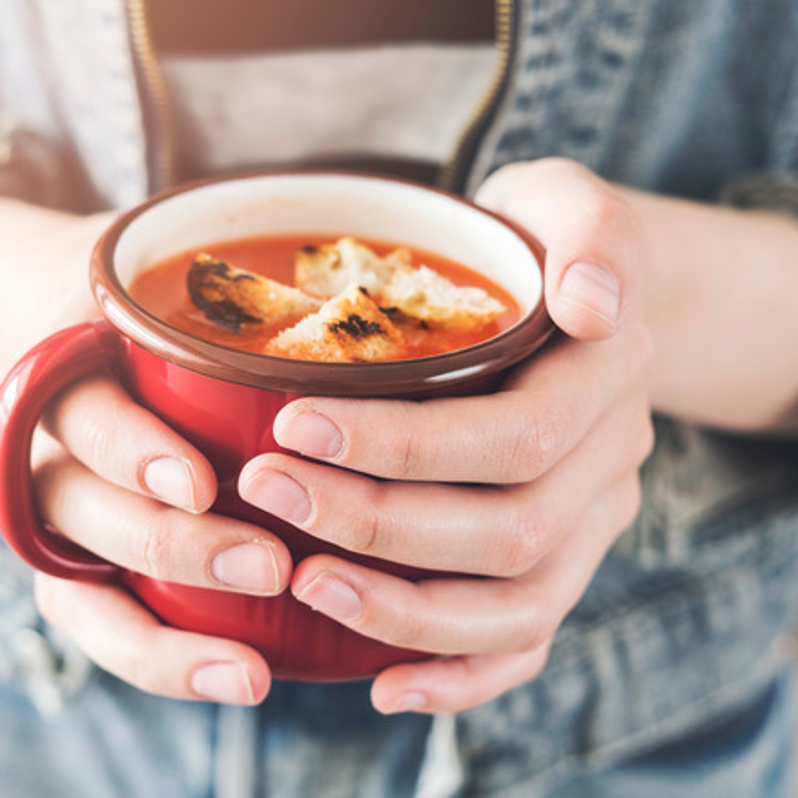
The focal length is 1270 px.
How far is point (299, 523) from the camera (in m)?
0.233
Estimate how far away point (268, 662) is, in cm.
26.1
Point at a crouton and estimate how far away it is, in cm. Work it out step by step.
Pixel: (394, 285)
Endpoints: (297, 255), (501, 312)
Size in pixels = sqrt((501 - 297)^2 + (312 - 255)^2) = 212 px
Actual size: about 4.4 cm
Depth = focal length * actual size / size in pixels = 1270 * 4.4 / 212 = 26.4 cm
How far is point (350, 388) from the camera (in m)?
0.221
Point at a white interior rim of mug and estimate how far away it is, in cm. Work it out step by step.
Pixel: (321, 223)
Endpoints: (99, 255), (540, 281)
Size in pixels = sqrt((540 - 99)^2 + (281 - 255)^2) = 442 px
Actual size: about 9.6 cm
Depth = focal length * actual size / size in pixels = 1270 * 9.6 / 442 = 27.6 cm
